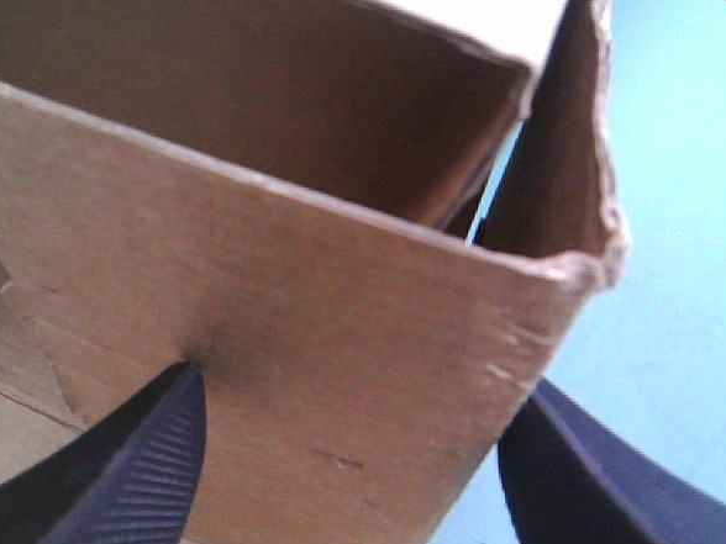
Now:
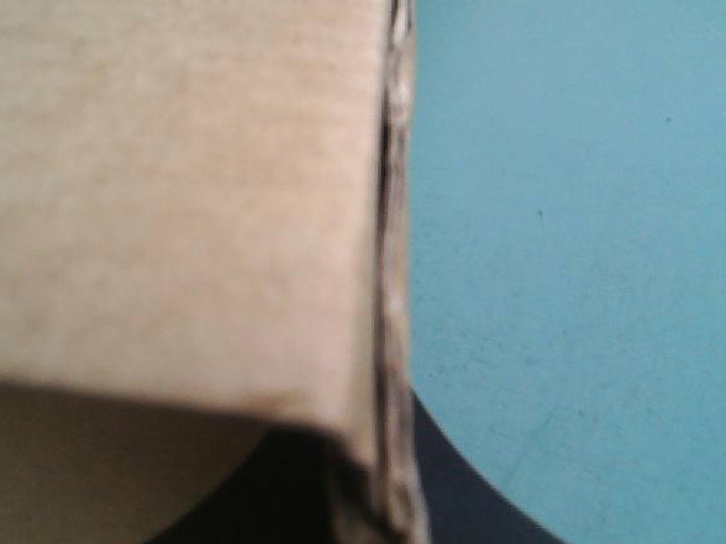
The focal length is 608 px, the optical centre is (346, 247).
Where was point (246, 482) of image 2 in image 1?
on the gripper
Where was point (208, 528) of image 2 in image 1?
on the gripper
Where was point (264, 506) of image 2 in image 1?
on the gripper
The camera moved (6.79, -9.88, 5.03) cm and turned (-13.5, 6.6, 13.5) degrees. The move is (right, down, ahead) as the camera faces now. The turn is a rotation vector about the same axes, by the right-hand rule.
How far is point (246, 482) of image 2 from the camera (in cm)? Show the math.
Match in image 1: it moves with the camera, so can't triangulate
Depth ≈ 7.9 cm
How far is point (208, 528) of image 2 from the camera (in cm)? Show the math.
Match in image 1: it moves with the camera, so can't triangulate
Depth ≈ 6.7 cm
